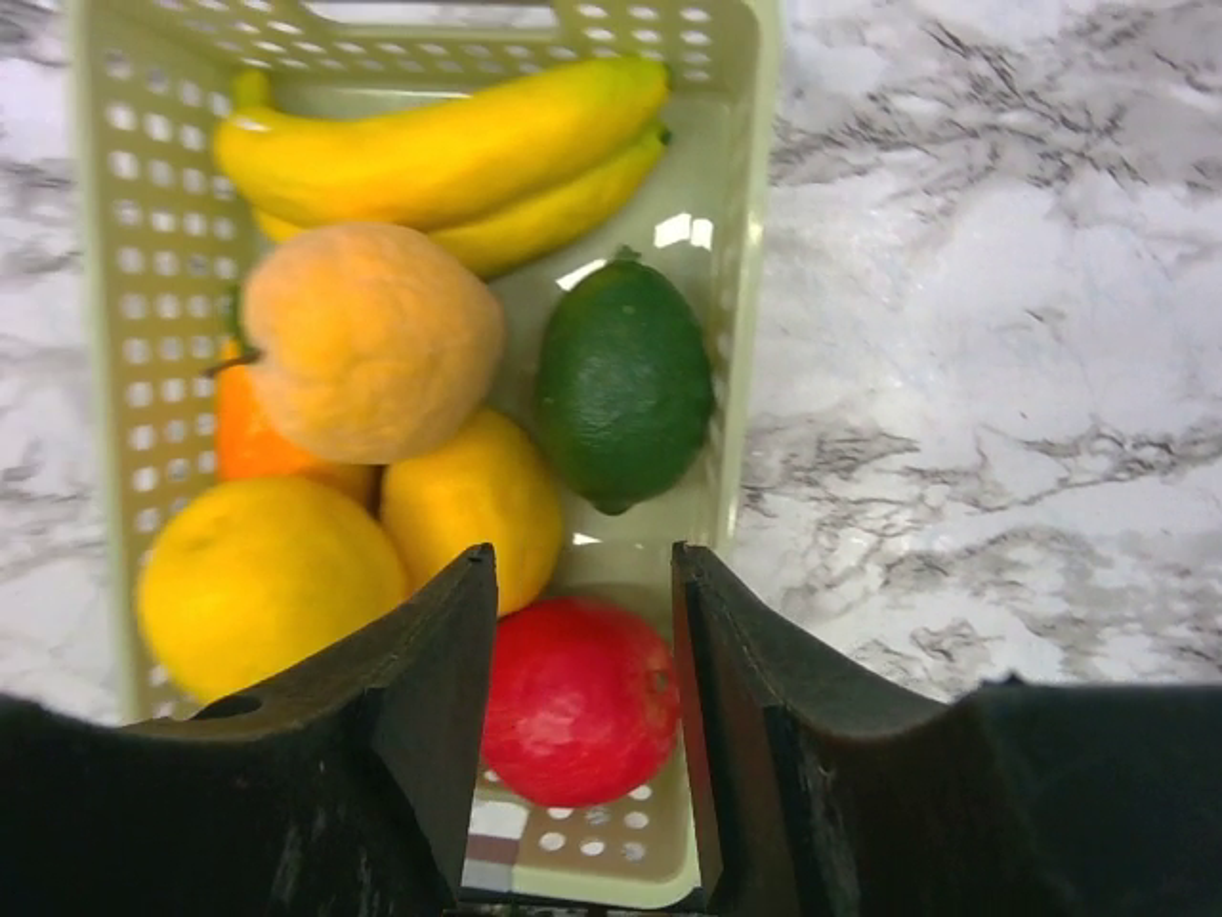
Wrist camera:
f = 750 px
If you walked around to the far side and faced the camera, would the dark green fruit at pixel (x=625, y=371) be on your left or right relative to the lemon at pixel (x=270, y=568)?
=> left
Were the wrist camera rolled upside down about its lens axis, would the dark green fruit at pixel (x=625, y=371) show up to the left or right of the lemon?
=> left
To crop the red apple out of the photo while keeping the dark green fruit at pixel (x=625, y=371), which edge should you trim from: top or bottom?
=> bottom
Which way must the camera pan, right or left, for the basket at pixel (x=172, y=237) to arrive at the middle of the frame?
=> left
